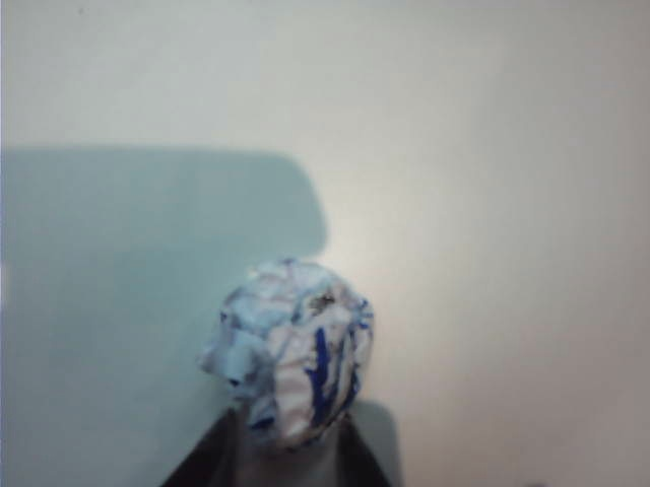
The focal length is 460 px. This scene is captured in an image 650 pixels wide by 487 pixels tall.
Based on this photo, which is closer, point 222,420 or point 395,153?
point 222,420

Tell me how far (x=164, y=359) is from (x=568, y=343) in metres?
0.103

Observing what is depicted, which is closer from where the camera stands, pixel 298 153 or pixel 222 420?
pixel 222 420

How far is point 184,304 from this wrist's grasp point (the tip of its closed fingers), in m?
0.039

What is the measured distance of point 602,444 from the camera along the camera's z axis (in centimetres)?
12.4

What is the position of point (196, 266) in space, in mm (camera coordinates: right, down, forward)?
(-33, 5, 111)

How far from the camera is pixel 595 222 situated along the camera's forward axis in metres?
0.123

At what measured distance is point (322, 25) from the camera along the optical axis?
0.114 metres

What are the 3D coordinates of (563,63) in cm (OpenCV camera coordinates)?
(6.0, -4.8, 12.2)

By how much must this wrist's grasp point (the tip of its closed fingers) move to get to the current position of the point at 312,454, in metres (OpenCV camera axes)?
(0.004, 0.013, 0.018)

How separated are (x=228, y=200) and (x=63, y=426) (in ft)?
0.213

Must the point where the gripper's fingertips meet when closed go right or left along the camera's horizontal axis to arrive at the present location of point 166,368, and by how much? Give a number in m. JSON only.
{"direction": "left", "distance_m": 0.031}

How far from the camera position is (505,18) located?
120 millimetres

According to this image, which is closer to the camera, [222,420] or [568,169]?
[222,420]

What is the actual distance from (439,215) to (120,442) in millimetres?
95

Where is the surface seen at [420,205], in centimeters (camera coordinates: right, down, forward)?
(2.2, -1.0, 11.7)

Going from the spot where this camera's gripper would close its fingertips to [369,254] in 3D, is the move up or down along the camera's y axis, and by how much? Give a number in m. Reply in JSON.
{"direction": "up", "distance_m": 0.036}

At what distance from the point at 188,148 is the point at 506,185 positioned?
80 mm

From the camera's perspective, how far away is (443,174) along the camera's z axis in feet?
0.387

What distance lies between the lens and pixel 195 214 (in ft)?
0.361

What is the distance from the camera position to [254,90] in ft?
0.367

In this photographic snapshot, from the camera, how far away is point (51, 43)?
0.348 feet

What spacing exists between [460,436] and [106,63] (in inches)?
4.96

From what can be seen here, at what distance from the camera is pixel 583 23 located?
4.82 inches

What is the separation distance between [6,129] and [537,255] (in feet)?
0.434
